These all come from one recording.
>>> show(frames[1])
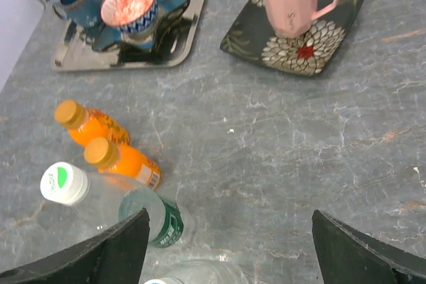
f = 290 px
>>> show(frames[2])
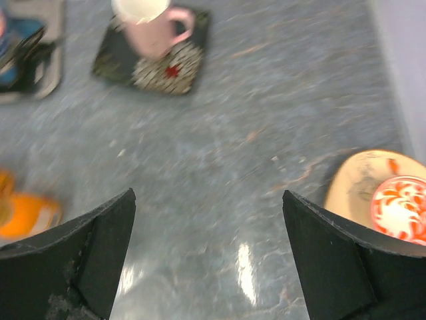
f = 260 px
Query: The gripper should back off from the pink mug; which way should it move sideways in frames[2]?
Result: Right
